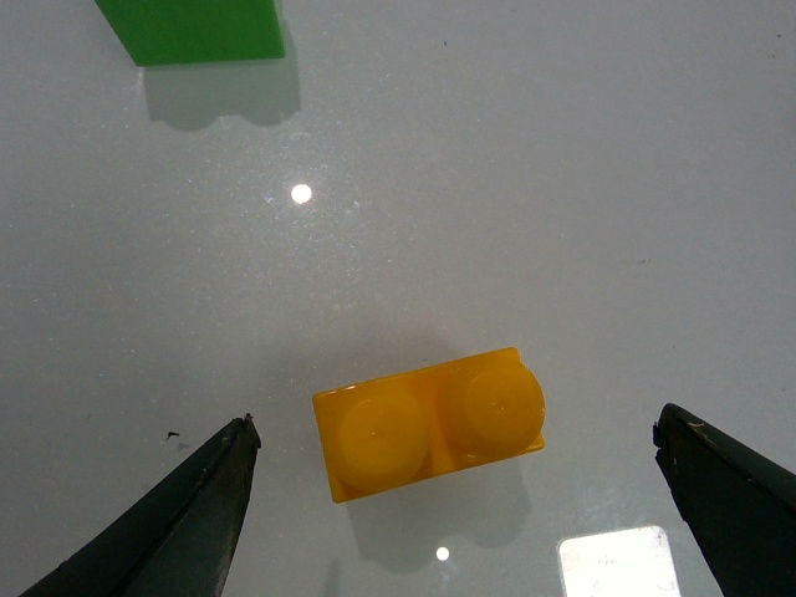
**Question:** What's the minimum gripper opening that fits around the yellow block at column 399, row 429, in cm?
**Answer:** Around 2.9cm

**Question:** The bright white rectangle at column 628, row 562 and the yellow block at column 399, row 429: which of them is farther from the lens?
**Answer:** The bright white rectangle

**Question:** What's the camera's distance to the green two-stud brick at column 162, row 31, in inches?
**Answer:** Around 7.6in

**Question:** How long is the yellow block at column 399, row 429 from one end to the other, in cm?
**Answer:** Around 5.7cm

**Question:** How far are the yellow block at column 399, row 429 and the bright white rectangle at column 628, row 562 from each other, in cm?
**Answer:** Around 11.5cm

